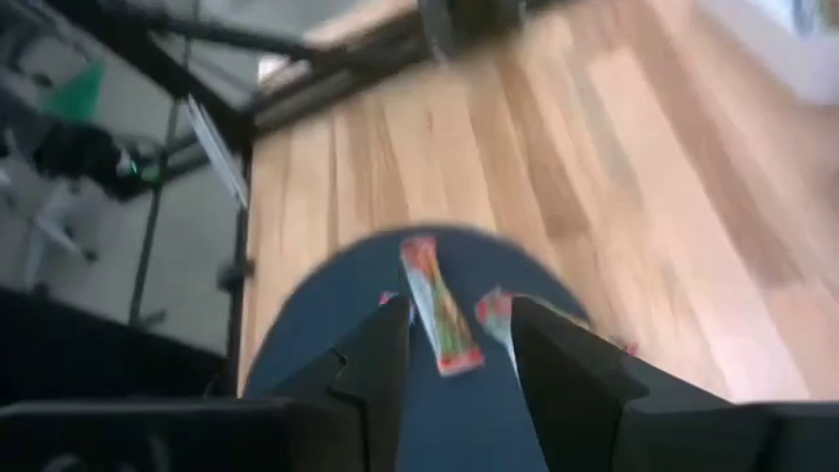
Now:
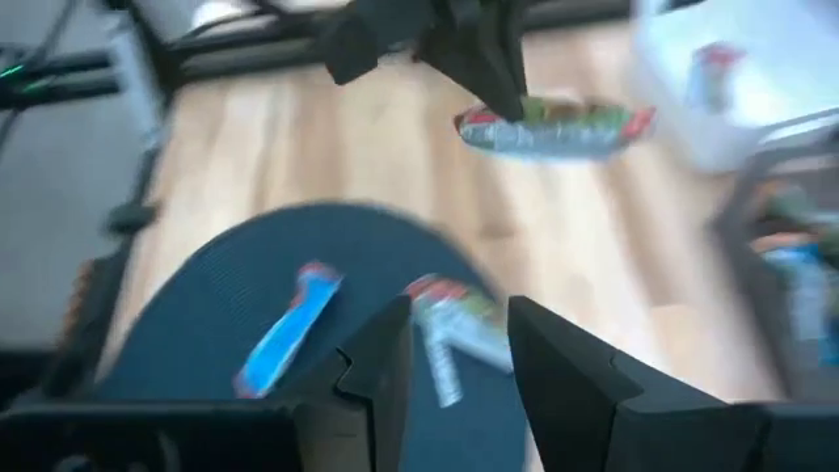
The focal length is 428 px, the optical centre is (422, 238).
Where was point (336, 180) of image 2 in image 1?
[400, 203]
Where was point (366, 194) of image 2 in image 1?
[428, 213]
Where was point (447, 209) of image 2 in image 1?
[511, 214]
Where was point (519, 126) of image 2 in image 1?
moved
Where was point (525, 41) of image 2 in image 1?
[566, 5]
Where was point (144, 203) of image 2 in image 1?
[245, 259]
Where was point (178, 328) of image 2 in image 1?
[287, 368]
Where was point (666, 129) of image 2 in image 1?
[753, 62]
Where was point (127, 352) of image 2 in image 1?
[252, 394]
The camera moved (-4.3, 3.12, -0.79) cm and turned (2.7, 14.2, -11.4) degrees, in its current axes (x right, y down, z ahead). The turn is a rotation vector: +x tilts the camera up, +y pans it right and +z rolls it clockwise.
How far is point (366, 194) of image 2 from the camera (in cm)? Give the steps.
Same point in image 1: (428, 213)
Lens distortion: small
Corrected for the turn = (428, 213) rotated by (-2.7, -14.2, 11.4) degrees = (324, 224)
Shift in x = 324 − 366 = -42 px
Pixels from centre = 324 − 422 = -98 px
Depth = (focal length × move right − pixels from centre × move ahead) ÷ shift = (428 × (-4.3) − (-98) × (-0.79)) ÷ (-42) = (-1840.4 − 77.42) ÷ (-42) = -1917.82 ÷ (-42) = 45.7 cm
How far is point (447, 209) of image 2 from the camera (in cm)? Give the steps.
Same point in image 1: (511, 214)
Lens distortion: small
Corrected for the turn = (511, 214) rotated by (-2.7, -14.2, 11.4) degrees = (405, 242)
Shift in x = 405 − 447 = -42 px
Pixels from centre = 405 − 422 = -17 px
Depth = (focal length × move right − pixels from centre × move ahead) ÷ shift = (428 × (-4.3) − (-17) × (-0.79)) ÷ (-42) = (-1840.4 − 13.43) ÷ (-42) = -1853.83 ÷ (-42) = 44.1 cm
